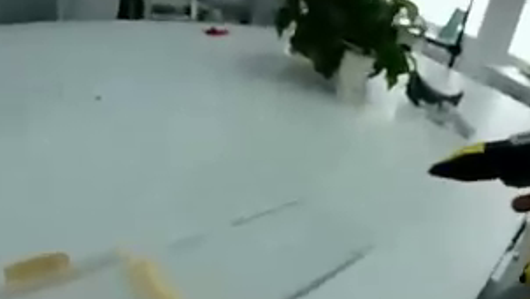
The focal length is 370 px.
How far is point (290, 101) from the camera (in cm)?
77.3
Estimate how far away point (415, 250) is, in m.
0.432
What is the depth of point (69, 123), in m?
0.452
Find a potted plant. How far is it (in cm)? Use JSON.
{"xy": [350, 29], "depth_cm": 82.0}
